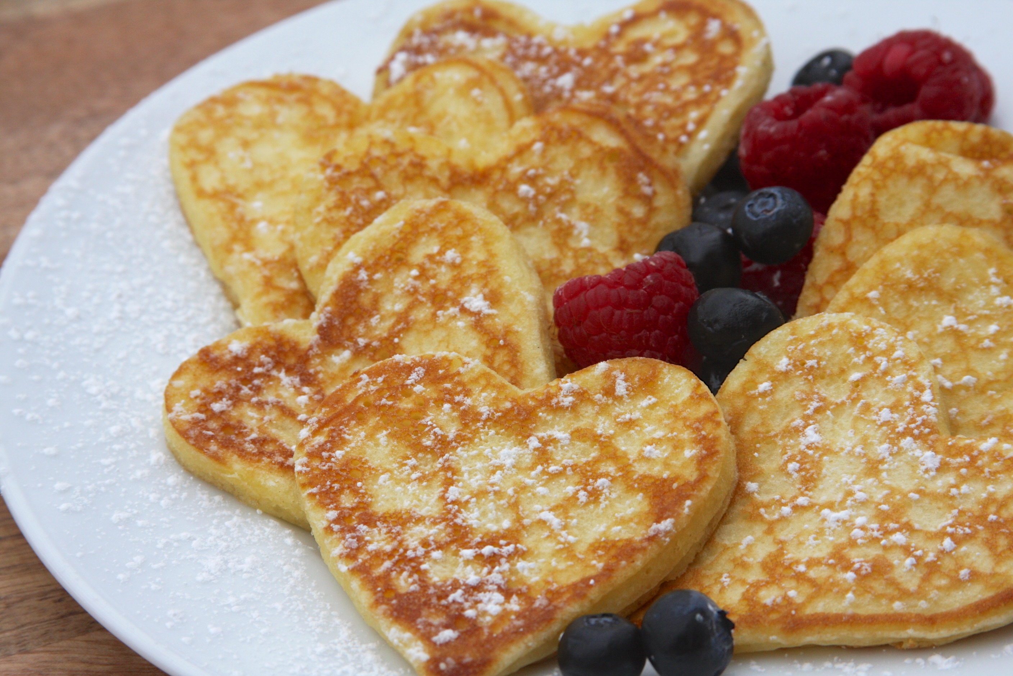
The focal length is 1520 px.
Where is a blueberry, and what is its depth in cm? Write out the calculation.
Location: (730, 323)
Edges: (690, 335), (779, 310)
Span in pixels = √((779 − 690)² + (335 − 310)²) = 92 px
True span ≈ 1.4 cm
Depth = focal length × true span ÷ span in pixels = 1520 × 1.4 ÷ 92 = 23.1 cm
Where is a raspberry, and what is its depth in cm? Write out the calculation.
Location: (921, 81)
Edges: (845, 75), (992, 89)
Span in pixels = √((992 − 845)² + (89 − 75)²) = 148 px
True span ≈ 2.6 cm
Depth = focal length × true span ÷ span in pixels = 1520 × 2.6 ÷ 148 = 26.7 cm
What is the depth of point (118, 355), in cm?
25.0
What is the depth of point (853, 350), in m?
0.220
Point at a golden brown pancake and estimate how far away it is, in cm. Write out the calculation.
Location: (518, 184)
Edges: (305, 190), (688, 193)
Span in pixels = √((688 − 305)² + (193 − 190)²) = 383 px
True span ≈ 6.6 cm
Depth = focal length × true span ÷ span in pixels = 1520 × 6.6 ÷ 383 = 26.2 cm
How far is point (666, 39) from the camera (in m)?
0.287
